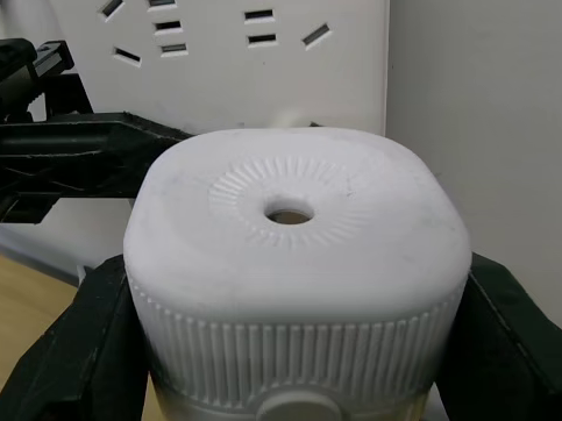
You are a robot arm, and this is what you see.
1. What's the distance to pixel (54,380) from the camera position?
0.059 m
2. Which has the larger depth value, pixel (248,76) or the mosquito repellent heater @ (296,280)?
pixel (248,76)
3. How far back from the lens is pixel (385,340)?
0.066 m
